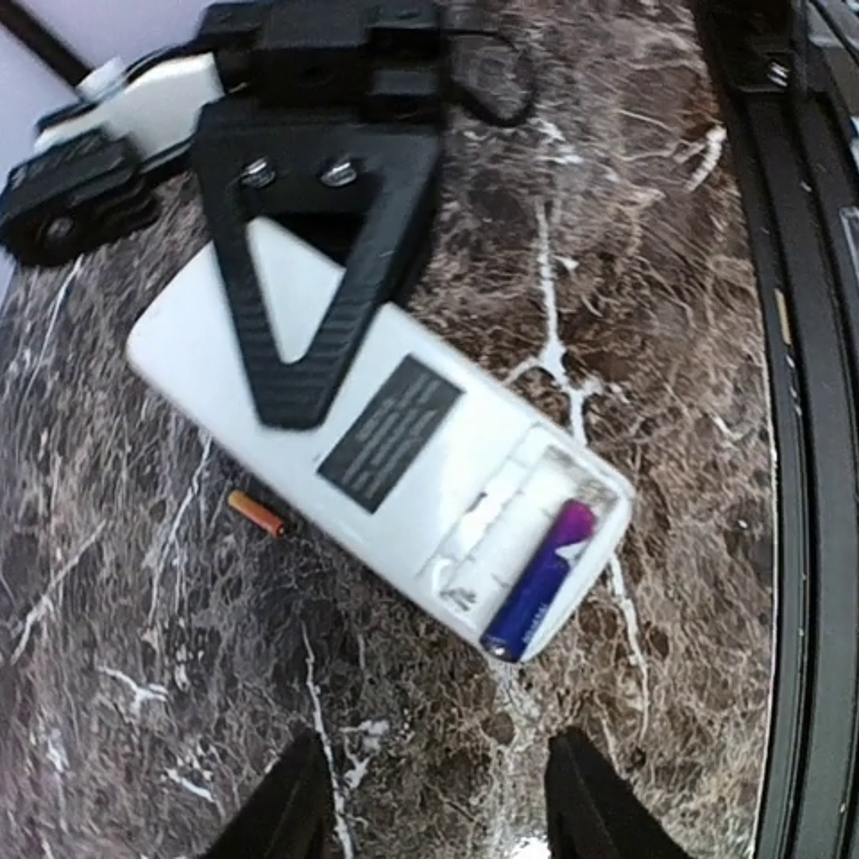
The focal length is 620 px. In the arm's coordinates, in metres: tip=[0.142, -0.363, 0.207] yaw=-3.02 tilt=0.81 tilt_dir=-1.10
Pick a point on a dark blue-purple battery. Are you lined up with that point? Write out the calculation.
Dark blue-purple battery: pixel (505, 639)
Where the gripper would land if it went straight down: (581, 673)
Error right in the image ≈ 0.003 m
Error up in the image ≈ 0.020 m
Image right, in the arm's axes = (cos(yaw), sin(yaw)) = (cos(-3.02), sin(-3.02)) = (-0.993, -0.121)
Image up, in the arm's axes = (-sin(yaw), cos(yaw)) = (0.121, -0.993)
Move = error right × image right + error up × image up = 0.003 × (-0.993, -0.121) + 0.020 × (0.121, -0.993) = (-0.001, -0.020) m
Goal = tip + move = (0.142, -0.363) + (-0.001, -0.020) = (0.141, -0.383) m
Distance to move = √((-0.001)² + (-0.020)²) = 0.02002 m
Lined up (within 0.02 m)? 0.02002 ≥ 0.02, so no
